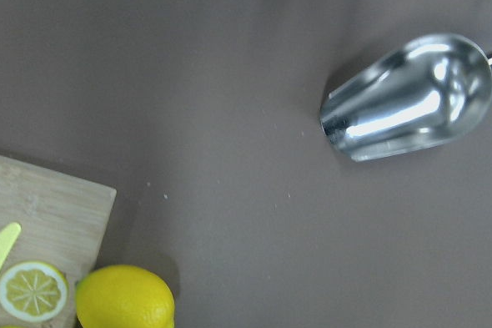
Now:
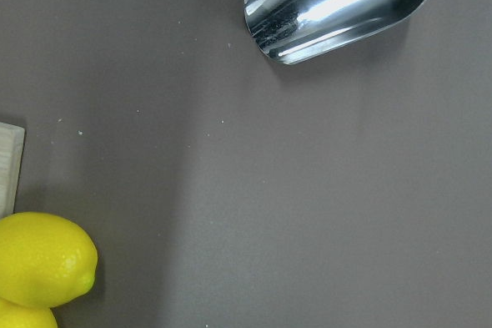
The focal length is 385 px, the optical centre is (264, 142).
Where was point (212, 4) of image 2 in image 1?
[293, 100]
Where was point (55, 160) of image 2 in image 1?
[140, 218]
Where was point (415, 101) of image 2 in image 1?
[443, 192]
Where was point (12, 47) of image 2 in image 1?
[112, 117]
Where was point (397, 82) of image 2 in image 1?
[431, 176]
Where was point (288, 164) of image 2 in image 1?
[337, 235]
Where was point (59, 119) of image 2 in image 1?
[148, 183]
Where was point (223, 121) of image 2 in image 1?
[288, 196]
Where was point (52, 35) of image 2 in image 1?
[150, 111]
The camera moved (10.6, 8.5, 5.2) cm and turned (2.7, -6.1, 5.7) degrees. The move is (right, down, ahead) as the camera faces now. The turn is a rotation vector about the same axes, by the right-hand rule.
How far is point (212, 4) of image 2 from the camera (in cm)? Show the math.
Same point in image 1: (293, 100)
Lens distortion: small
Without the rotation = (293, 100) rotated by (-2.7, 6.1, -5.7) degrees = (331, 113)
Shift in x = 331 - 212 = 119 px
Pixels from centre = 331 - 264 = 67 px
Depth = (focal length * move right - pixels from centre * move ahead) / shift = (385 * 10.6 - 67 * 5.2) / 119 = (4081 - 348.4) / 119 = 3732.6 / 119 = 31.4 cm
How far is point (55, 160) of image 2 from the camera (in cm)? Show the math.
Same point in image 1: (140, 218)
Lens distortion: small
Without the rotation = (140, 218) rotated by (-2.7, 6.1, -5.7) degrees = (192, 245)
Shift in x = 192 - 55 = 137 px
Pixels from centre = 192 - 264 = -72 px
Depth = (focal length * move right - pixels from centre * move ahead) / shift = (385 * 10.6 - (-72) * 5.2) / 137 = (4081 - (-374.4)) / 137 = 4455.4 / 137 = 32.5 cm
